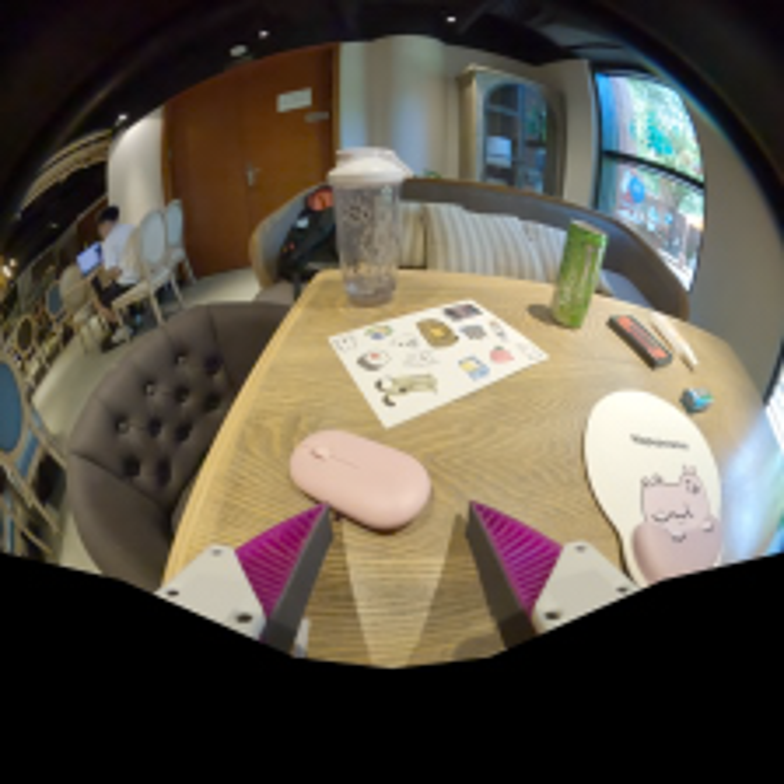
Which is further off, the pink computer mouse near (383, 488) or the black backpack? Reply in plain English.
The black backpack, it's more distant.
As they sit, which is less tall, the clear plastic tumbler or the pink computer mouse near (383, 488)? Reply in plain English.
It's the pink computer mouse.
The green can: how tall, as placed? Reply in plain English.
It's 14.2 cm tall.
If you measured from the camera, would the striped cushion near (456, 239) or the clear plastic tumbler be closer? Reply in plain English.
The clear plastic tumbler is the nearer one.
